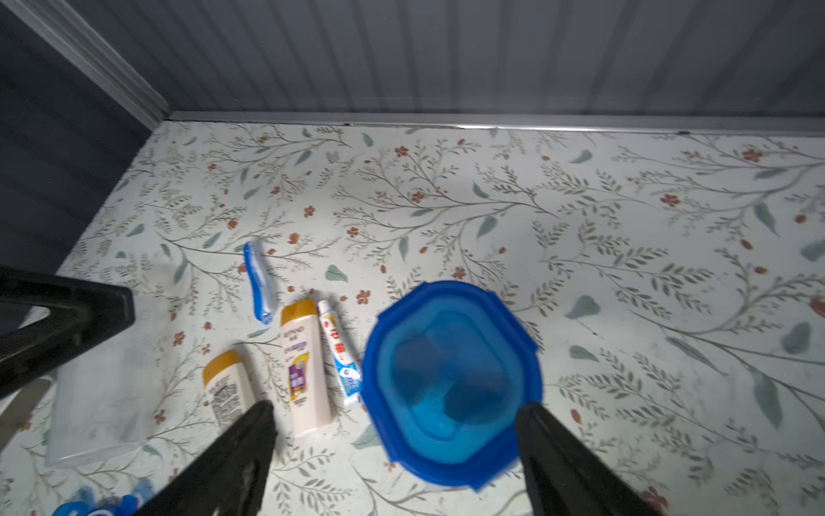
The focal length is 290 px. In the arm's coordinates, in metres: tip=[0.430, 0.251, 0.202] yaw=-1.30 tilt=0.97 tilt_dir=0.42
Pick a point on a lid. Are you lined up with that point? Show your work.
Lid: at (451, 364)
Going straight down, the gripper lands at: (422, 418)
Offset right in the image ≈ 0.016 m
Offset up in the image ≈ 0.023 m
Image right, in the arm's axes = (cos(yaw), sin(yaw)) = (cos(-1.30), sin(-1.30)) = (0.267, -0.964)
Image up, in the arm's axes = (-sin(yaw), cos(yaw)) = (0.964, 0.267)
Move = offset right × image right + offset up × image up = 0.016 × (0.267, -0.964) + 0.023 × (0.964, 0.267) = (0.026, -0.009) m
New position = tip + move = (0.430, 0.251) + (0.026, -0.009) = (0.456, 0.242) m
Length of the move = √(0.026² + (-0.009)²) = 0.028 m
Lined up (within 0.02 m)? 0.028 ≥ 0.02, so no
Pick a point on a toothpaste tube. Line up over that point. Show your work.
Toothpaste tube: at (348, 375)
Going straight down, the gripper lands at: (422, 418)
Offset right in the image ≈ -0.092 m
Offset up in the image ≈ 0.035 m
Image right, in the arm's axes = (cos(yaw), sin(yaw)) = (cos(-1.30), sin(-1.30)) = (0.267, -0.964)
Image up, in the arm's axes = (-sin(yaw), cos(yaw)) = (0.964, 0.267)
Move = offset right × image right + offset up × image up = -0.092 × (0.267, -0.964) + 0.035 × (0.964, 0.267) = (0.009, 0.098) m
New position = tip + move = (0.430, 0.251) + (0.009, 0.098) = (0.439, 0.349) m
Length of the move = √(0.009² + 0.098²) = 0.098 m
Lined up already (within 0.02 m)? 0.098 ≥ 0.02, so no
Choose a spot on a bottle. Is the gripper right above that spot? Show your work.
Bottle: at (299, 316)
Going straight down, the gripper lands at: (422, 418)
Offset right in the image ≈ -0.146 m
Offset up in the image ≈ 0.089 m
Image right, in the arm's axes = (cos(yaw), sin(yaw)) = (cos(-1.30), sin(-1.30)) = (0.267, -0.964)
Image up, in the arm's axes = (-sin(yaw), cos(yaw)) = (0.964, 0.267)
Move = offset right × image right + offset up × image up = -0.146 × (0.267, -0.964) + 0.089 × (0.964, 0.267) = (0.047, 0.165) m
New position = tip + move = (0.430, 0.251) + (0.047, 0.165) = (0.477, 0.416) m
Length of the move = √(0.047² + 0.165²) = 0.172 m
Lined up (within 0.02 m)? 0.172 ≥ 0.02, so no
